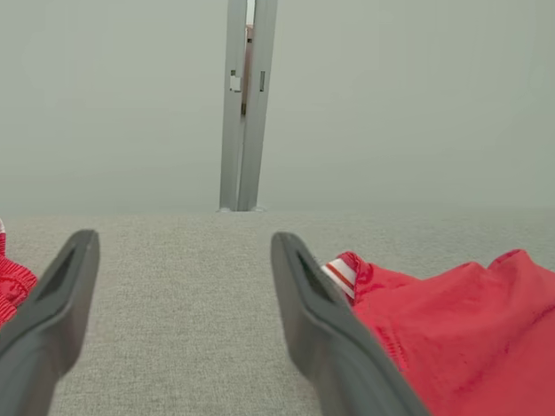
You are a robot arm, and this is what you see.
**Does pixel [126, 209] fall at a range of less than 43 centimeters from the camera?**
no

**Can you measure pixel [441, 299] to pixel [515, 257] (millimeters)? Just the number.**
90

